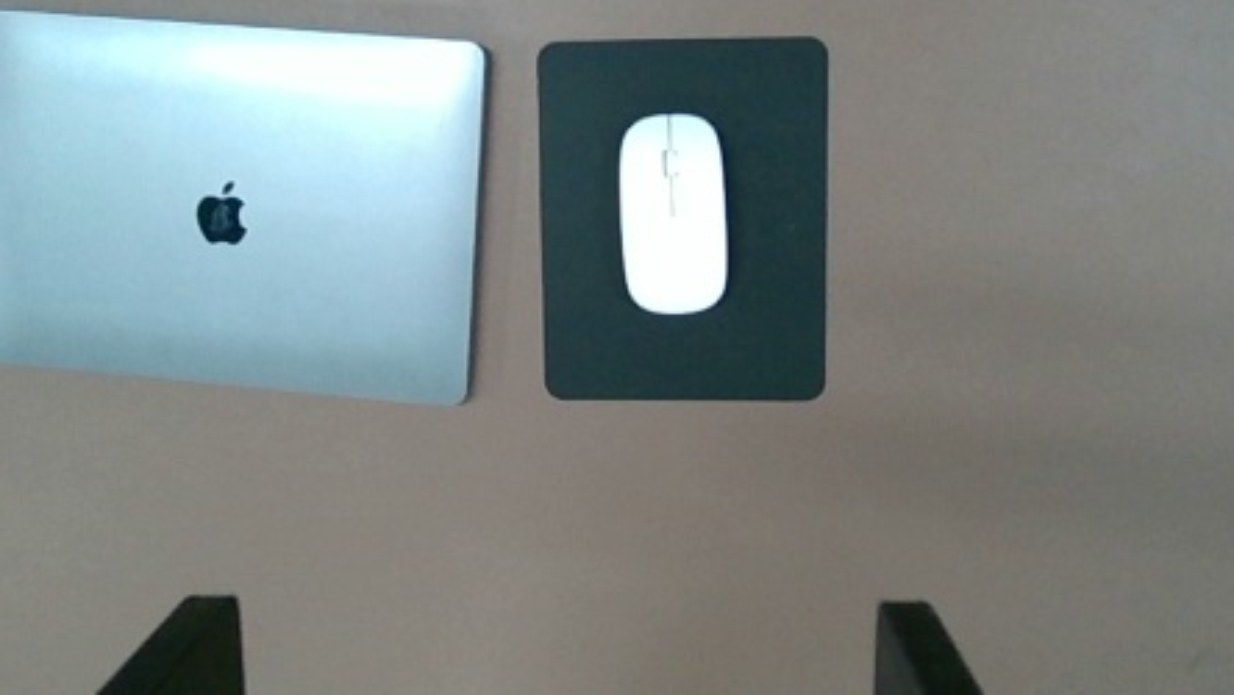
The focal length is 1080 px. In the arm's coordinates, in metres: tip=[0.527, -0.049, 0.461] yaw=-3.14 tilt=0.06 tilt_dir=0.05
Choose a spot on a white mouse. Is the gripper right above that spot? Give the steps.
White mouse: at (668, 168)
Spot straight below the gripper: (658, 288)
Error right in the picture ≈ 0.007 m
Error up in the picture ≈ 0.067 m
Picture right, in the arm's axes = (cos(yaw), sin(yaw)) = (cos(-3.14), sin(-3.14)) = (-1.000, -0.002)
Picture up, in the arm's axes = (-sin(yaw), cos(yaw)) = (0.002, -1.000)
Move = error right · picture right + error up · picture up = 0.007 · (-1.000, -0.002) + 0.067 · (0.002, -1.000) = (-0.007, -0.067) m
New position = tip + move = (0.527, -0.049) + (-0.007, -0.067) = (0.520, -0.116) m
Length of the move = √((-0.007)² + (-0.067)²) = 0.067 m
Lined up (within 0.02 m)? 0.067 ≥ 0.02, so no
